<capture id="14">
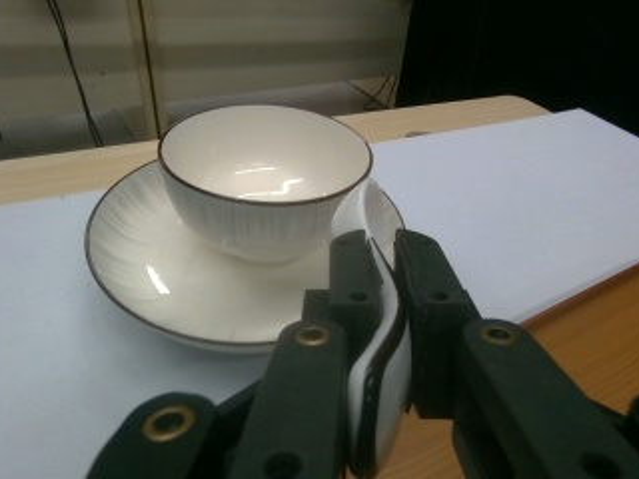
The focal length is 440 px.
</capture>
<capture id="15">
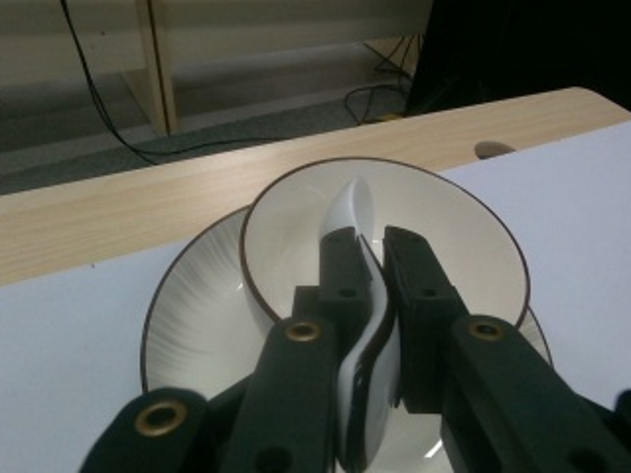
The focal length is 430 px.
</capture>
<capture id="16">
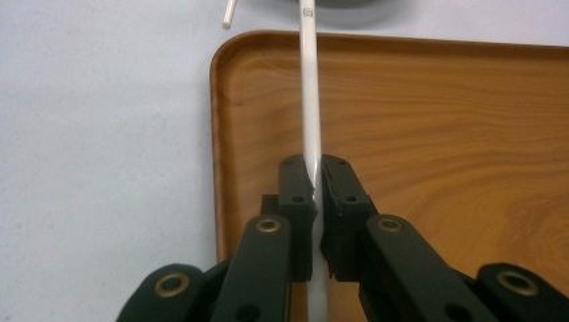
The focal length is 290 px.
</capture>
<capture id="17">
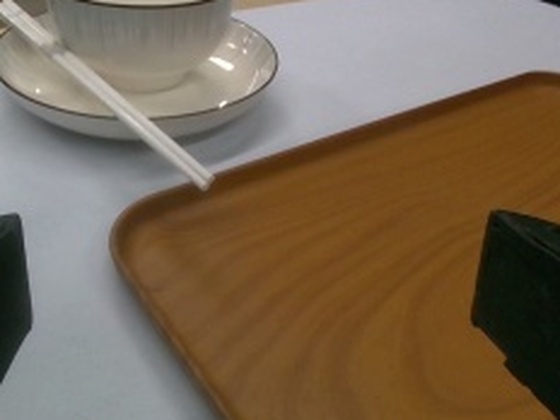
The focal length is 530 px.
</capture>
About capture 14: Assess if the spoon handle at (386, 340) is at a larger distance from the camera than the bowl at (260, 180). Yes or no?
no

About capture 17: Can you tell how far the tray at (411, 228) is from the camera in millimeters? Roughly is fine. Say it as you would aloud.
two hundred sixty-seven millimetres

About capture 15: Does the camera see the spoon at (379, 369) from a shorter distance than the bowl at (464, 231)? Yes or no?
yes

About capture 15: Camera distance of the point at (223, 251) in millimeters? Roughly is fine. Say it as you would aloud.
two hundred twenty-five millimetres

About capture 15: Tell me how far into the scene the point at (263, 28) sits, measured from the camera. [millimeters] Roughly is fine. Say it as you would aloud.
one thousand three hundred eighty-five millimetres

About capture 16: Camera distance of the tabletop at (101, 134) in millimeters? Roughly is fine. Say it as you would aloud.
one hundred thirty-three millimetres

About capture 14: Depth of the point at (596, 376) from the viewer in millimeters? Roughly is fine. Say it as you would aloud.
two hundred twenty-six millimetres

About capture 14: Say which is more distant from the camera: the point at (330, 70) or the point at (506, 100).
the point at (330, 70)

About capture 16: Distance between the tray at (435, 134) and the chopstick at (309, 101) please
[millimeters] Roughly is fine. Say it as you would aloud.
ninety-six millimetres

